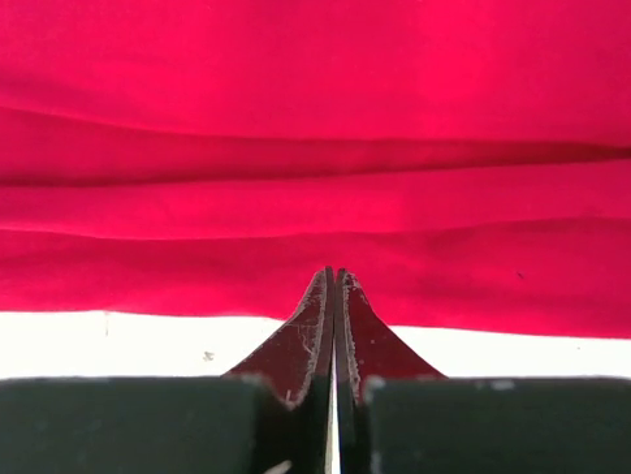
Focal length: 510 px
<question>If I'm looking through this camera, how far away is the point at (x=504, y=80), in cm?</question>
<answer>21.1 cm.</answer>
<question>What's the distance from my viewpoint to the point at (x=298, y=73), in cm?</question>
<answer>Maybe 22.2 cm.</answer>
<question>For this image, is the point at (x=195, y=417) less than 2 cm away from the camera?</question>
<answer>no</answer>
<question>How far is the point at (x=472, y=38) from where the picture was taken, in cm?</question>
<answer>Maybe 21.1 cm.</answer>
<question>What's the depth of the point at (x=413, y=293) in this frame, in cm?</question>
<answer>Around 23.2 cm.</answer>
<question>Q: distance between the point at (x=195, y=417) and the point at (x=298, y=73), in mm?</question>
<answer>206 mm</answer>
